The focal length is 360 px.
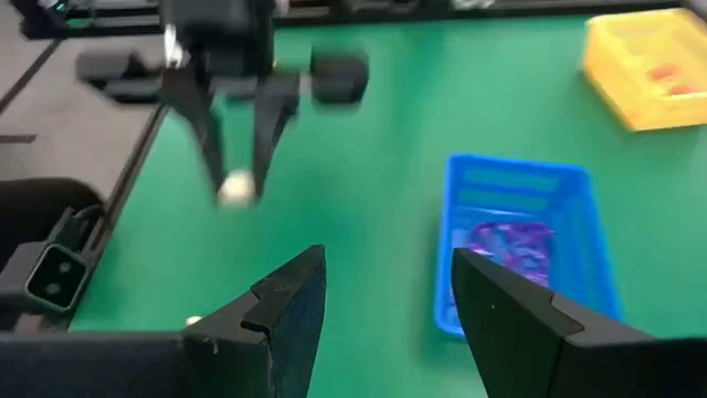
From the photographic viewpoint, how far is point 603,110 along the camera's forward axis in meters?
0.420

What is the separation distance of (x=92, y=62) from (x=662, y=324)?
45.0cm

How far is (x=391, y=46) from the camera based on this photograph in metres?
0.520

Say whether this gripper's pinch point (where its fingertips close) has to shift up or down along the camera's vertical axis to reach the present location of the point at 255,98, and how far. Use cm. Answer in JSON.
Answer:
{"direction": "up", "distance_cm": 8.8}

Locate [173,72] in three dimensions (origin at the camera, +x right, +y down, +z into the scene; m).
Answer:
(-0.121, -0.085, 0.236)

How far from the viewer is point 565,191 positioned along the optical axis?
301 mm

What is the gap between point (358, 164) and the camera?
0.383m

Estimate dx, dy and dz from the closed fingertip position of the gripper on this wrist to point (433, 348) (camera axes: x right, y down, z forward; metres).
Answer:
(0.046, 0.092, 0.156)

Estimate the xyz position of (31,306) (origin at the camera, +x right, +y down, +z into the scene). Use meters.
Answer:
(-0.241, 0.079, 0.263)

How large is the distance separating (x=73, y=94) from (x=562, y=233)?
7.685 feet

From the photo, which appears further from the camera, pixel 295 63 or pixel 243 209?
pixel 295 63

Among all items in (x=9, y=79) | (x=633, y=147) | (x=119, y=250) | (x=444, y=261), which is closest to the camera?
(x=444, y=261)

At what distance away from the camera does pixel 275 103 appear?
0.243m

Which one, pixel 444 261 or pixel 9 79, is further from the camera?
pixel 9 79

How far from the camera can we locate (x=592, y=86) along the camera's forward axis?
44.5cm

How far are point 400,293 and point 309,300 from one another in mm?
221

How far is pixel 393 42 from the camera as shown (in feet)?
1.723

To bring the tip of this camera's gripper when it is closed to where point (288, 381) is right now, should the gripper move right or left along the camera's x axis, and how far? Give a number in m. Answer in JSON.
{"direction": "left", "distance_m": 0.024}

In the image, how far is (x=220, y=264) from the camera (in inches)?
12.45

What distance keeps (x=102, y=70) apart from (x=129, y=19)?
0.414 m

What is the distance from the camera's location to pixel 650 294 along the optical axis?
28.5 centimetres

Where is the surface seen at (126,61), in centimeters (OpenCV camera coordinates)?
(-15.2, -9.1, 23.4)

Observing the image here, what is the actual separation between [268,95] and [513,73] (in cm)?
35.9

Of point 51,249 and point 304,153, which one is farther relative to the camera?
point 304,153

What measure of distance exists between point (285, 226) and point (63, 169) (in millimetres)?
1668

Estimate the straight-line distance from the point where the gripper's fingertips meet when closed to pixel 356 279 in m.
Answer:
0.200

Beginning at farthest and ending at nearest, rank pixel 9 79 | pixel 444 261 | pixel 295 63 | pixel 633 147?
pixel 9 79 > pixel 295 63 > pixel 633 147 > pixel 444 261
